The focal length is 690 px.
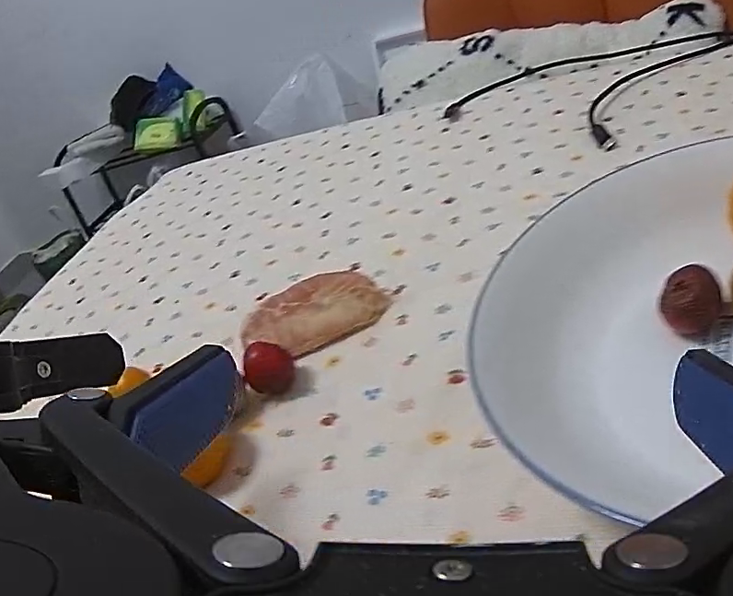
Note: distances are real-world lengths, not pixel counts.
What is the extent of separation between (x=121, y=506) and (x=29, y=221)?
291.3 cm

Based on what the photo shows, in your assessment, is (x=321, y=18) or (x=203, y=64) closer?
(x=321, y=18)

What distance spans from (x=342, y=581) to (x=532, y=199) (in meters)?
0.341

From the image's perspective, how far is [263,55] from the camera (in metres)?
1.896

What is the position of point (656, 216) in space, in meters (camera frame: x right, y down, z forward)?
(0.125, -0.034, 0.279)

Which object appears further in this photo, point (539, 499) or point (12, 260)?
point (12, 260)

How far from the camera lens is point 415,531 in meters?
0.227

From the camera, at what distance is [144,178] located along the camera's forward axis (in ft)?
6.767

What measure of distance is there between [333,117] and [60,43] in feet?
3.647

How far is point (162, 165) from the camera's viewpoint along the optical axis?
197.5cm

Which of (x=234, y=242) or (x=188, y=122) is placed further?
(x=188, y=122)

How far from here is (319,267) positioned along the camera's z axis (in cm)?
40.0

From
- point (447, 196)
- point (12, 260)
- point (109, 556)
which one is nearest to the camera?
point (109, 556)

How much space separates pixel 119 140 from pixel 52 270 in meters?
0.493

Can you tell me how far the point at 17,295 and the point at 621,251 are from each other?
109.30 inches

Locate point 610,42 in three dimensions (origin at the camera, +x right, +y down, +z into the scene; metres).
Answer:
(0.289, -0.300, 0.743)

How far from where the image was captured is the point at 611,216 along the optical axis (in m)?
0.281

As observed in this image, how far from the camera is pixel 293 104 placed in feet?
5.530

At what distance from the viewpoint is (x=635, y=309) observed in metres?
0.262

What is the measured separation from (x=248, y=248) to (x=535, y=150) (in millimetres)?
201

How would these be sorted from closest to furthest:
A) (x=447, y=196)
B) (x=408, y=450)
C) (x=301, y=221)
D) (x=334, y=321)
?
1. (x=408, y=450)
2. (x=334, y=321)
3. (x=447, y=196)
4. (x=301, y=221)

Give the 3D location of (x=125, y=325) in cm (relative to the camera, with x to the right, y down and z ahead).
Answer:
(-15.6, 2.1, 42.9)

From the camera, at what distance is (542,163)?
16.04 inches
